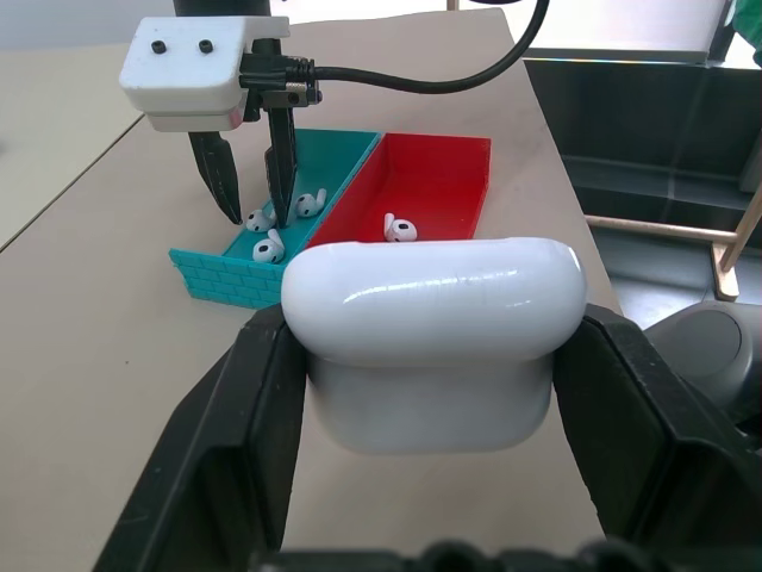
Does the white case measure less than 7 centimetres from side to side?

Yes.

